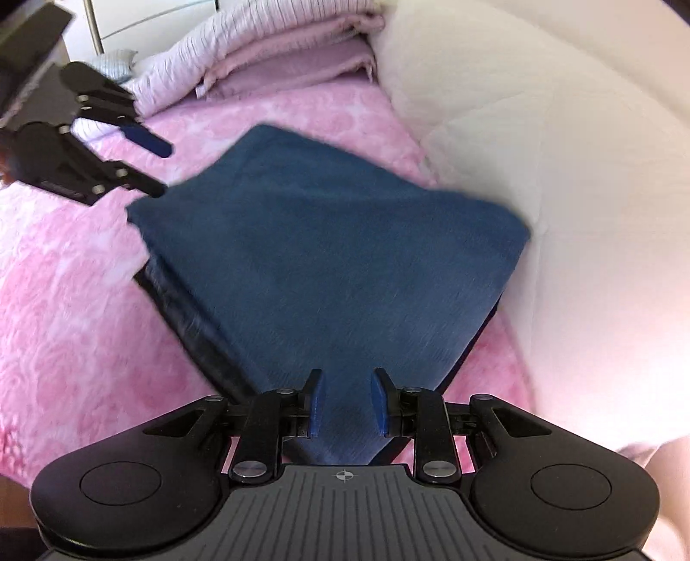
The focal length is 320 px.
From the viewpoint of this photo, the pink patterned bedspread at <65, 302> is 38.0 cm away.
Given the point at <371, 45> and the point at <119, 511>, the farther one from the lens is the point at <371, 45>.
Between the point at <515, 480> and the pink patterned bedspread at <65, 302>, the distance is 58.5 cm.
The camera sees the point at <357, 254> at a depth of 27.7 cm.
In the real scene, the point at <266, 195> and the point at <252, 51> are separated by 56.8 cm, point to point.
